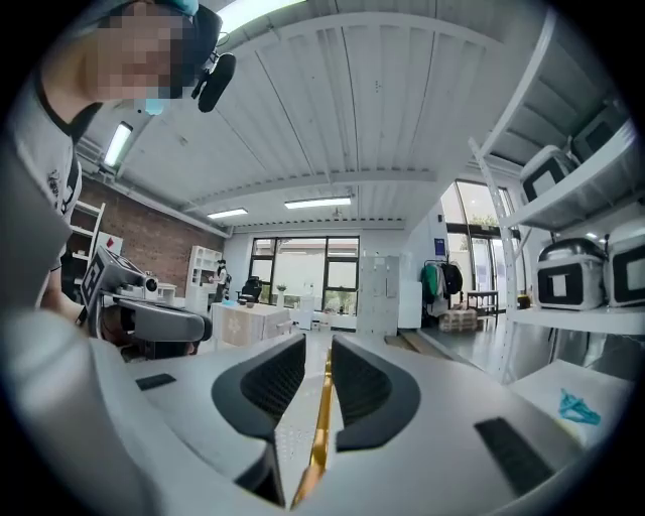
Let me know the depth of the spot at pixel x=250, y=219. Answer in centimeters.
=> I'd say 390.1 cm.
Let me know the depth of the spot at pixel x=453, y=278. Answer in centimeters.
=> I'd say 251.8 cm.
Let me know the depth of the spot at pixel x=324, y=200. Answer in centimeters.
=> I'd say 227.6 cm.
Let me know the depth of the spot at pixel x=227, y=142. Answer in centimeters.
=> I'd say 149.9 cm.
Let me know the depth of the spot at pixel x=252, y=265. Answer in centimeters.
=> I'd say 443.9 cm.
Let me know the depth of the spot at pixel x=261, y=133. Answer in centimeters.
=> I'd say 144.8 cm.
